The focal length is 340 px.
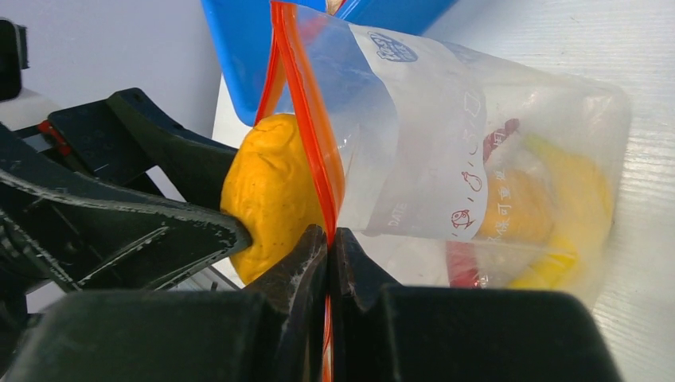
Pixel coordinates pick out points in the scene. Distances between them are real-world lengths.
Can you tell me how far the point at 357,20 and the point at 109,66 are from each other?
19.02 inches

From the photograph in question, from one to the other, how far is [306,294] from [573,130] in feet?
0.928

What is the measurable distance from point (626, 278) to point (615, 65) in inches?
6.37

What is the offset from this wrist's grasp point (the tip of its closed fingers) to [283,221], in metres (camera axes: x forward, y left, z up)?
(0.003, 0.020, 0.004)

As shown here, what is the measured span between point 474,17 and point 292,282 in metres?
0.347

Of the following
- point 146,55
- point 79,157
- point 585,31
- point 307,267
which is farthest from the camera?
point 146,55

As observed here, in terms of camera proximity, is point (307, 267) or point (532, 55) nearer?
point (307, 267)

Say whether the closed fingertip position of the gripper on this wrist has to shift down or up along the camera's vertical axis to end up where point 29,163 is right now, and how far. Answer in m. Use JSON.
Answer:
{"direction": "up", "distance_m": 0.029}

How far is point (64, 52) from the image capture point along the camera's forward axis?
520mm

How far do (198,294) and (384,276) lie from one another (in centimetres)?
6.2

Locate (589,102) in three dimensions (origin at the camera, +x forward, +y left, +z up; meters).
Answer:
(0.264, -0.198, 0.068)

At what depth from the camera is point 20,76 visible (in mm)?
182

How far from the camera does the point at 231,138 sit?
611mm

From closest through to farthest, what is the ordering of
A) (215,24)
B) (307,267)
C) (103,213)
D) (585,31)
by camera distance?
(307,267)
(103,213)
(585,31)
(215,24)

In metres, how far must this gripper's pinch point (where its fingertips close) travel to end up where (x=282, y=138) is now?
0.048

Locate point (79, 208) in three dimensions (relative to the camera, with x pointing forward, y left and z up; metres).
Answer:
(0.151, 0.114, -0.008)

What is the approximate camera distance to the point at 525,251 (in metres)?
0.260

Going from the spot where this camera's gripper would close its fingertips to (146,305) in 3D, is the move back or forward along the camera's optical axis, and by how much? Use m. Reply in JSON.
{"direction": "back", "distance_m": 0.116}

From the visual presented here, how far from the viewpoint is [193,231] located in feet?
0.494

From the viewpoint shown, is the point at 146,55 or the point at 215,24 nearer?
the point at 215,24

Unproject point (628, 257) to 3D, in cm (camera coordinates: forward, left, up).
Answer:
(25.1, -21.7, -5.0)

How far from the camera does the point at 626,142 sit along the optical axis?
254 mm

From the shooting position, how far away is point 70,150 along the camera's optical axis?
18.1 centimetres

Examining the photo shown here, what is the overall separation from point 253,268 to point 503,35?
1.010ft

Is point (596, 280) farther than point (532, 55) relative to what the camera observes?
No

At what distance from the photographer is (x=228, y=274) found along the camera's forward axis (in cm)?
59.9

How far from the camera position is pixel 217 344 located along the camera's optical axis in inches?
1.27
